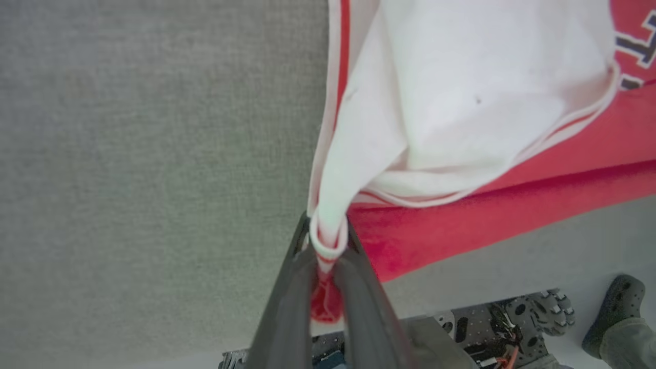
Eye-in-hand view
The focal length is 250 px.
Q: Need to know if the point at (72, 305) is further from the camera than the point at (311, 41). Write 1 for yes and 0 for no.
A: 1
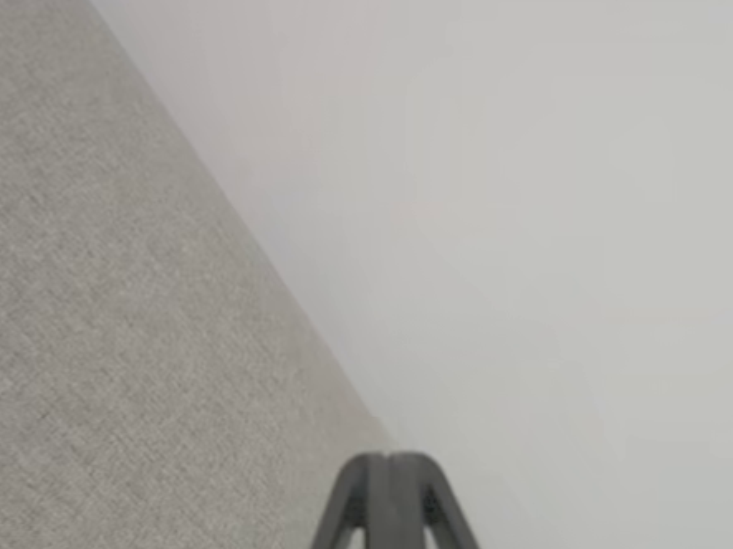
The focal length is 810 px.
Q: Need to know if the point at (93, 210) is further from the camera than the point at (469, 229). Write 1 for yes and 0 for no.
A: 0
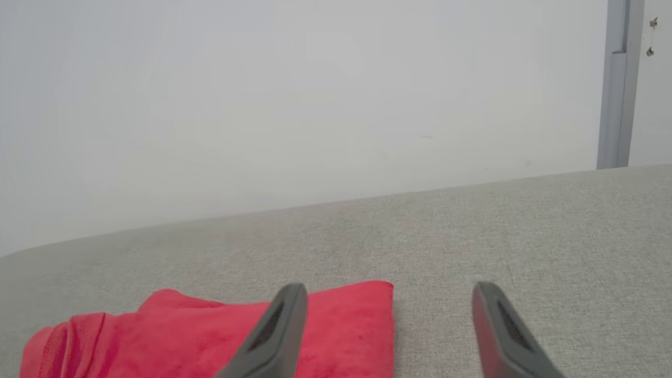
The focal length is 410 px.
Q: Need to know if the point at (536, 218) is further from the camera than the point at (401, 109). Write 1 for yes and 0 for no.
A: 0
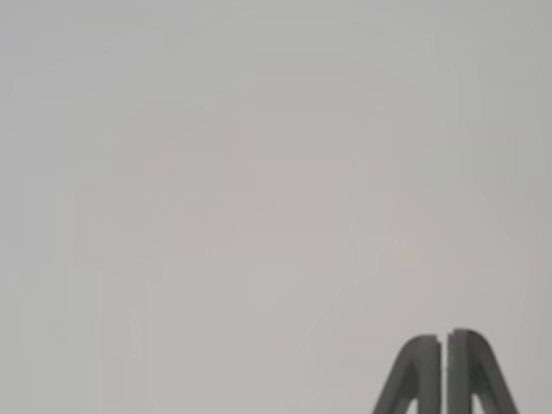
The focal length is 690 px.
Q: Need to know if the point at (76, 288) is further from the camera than the point at (214, 44). Write 1 for yes and 0 for no.
A: 1
